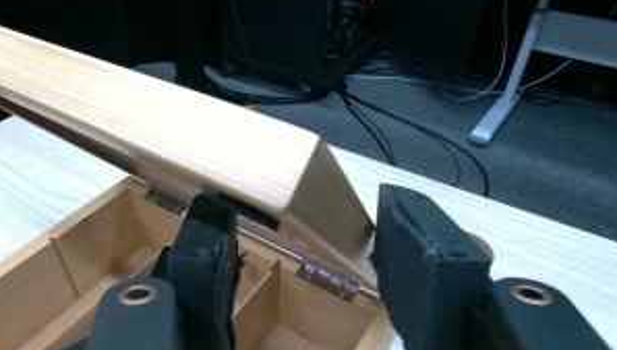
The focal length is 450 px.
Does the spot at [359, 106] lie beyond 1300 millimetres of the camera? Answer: yep
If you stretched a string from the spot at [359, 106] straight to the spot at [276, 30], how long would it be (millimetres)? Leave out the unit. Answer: 473
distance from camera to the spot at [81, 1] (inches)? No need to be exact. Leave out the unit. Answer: 54
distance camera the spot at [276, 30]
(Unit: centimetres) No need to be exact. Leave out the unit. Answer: 183
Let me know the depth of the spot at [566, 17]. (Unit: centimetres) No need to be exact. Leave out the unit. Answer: 177
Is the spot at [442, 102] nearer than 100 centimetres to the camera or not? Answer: nope
